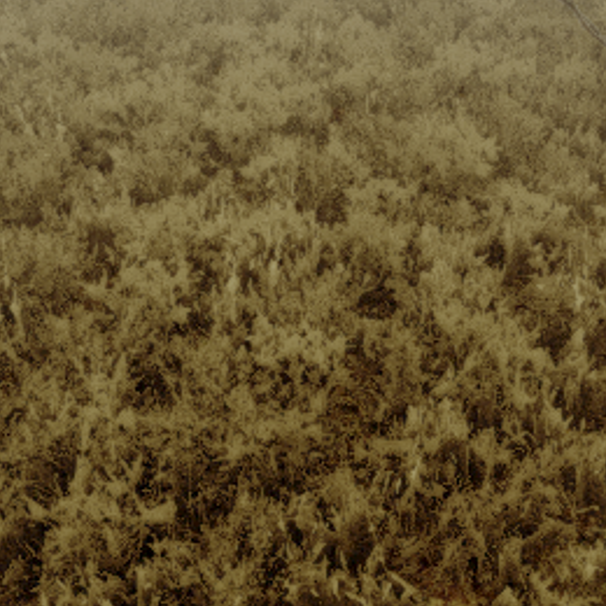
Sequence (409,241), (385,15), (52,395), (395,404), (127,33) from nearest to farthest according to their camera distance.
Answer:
(52,395) < (395,404) < (409,241) < (127,33) < (385,15)

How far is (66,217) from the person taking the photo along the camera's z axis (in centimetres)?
510

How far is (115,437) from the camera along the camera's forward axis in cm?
367

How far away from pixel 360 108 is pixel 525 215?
2332mm

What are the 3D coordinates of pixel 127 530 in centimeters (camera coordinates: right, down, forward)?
(-72, 91, 356)

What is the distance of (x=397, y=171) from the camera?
5.44 meters

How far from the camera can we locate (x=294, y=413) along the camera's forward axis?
3536mm

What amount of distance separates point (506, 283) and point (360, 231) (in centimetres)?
104

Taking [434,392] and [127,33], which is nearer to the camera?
[434,392]

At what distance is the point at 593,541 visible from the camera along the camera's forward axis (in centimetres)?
356

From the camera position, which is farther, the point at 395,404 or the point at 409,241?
the point at 409,241

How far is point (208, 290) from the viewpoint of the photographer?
5.01 metres

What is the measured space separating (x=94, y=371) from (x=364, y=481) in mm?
1338

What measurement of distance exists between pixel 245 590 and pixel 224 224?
2.44m

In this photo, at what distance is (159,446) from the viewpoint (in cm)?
366

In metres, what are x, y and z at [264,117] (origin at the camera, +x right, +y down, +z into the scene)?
(-0.30, -1.49, 5.87)

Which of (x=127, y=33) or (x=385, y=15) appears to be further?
(x=385, y=15)

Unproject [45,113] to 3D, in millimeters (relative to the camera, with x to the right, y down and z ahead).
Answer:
(-2224, -1672, 6518)

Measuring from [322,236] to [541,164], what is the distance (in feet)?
6.34

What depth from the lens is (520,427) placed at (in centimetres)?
386

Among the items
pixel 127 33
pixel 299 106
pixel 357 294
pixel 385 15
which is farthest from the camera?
pixel 385 15

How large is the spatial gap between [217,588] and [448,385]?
4.61ft

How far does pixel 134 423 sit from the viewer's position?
3583 millimetres
